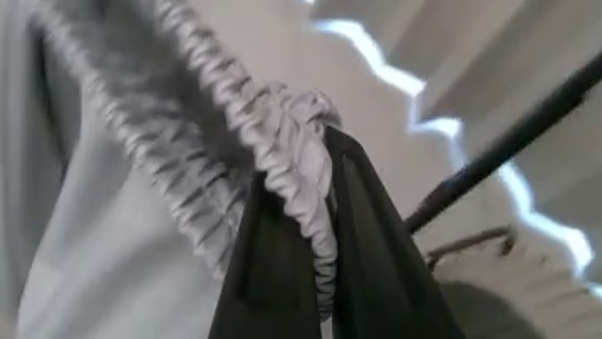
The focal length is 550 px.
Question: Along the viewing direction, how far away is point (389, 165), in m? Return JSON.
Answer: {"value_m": 1.41}

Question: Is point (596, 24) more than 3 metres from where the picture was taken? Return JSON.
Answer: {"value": false}

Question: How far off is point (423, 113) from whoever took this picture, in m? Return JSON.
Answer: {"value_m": 1.50}

